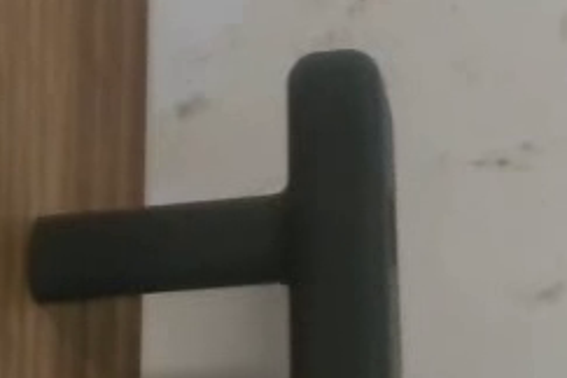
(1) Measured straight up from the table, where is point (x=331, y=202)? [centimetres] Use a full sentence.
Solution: Point (x=331, y=202) is 6.8 cm above the table.
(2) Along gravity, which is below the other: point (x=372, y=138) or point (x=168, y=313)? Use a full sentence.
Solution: Of point (x=372, y=138) and point (x=168, y=313), point (x=168, y=313) is lower.
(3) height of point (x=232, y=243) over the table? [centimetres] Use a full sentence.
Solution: Point (x=232, y=243) is 6.6 cm above the table.
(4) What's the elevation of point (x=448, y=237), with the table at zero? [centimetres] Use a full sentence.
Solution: Relative to the table, the height of point (x=448, y=237) is 0.0 cm.
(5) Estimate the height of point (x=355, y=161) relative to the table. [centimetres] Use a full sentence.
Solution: Point (x=355, y=161) is 6.7 cm above the table.
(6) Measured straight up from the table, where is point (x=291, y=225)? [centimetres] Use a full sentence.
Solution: Measured up from the table, point (x=291, y=225) is at 6.6 cm.
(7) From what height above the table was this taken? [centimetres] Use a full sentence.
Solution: The camera is 25.4 cm above the table.
